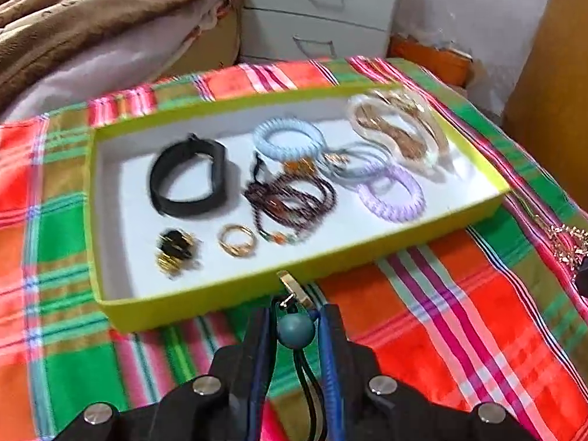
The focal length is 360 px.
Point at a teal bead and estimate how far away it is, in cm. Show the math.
Location: (296, 328)
Opposite edges: (294, 313), (297, 349)
Apparent span = sqrt((297 - 294)^2 + (349 - 313)^2) = 36 px
Actual span ≈ 1.2 cm
Distance = focal length * actual span / apparent span = 360 * 1.2 / 36 = 12.0 cm
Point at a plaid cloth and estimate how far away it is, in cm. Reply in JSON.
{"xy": [474, 316], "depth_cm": 19.8}
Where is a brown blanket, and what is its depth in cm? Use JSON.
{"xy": [34, 13], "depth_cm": 60.7}
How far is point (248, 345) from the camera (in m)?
0.10
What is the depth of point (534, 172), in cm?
31.1
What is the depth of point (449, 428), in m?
0.07
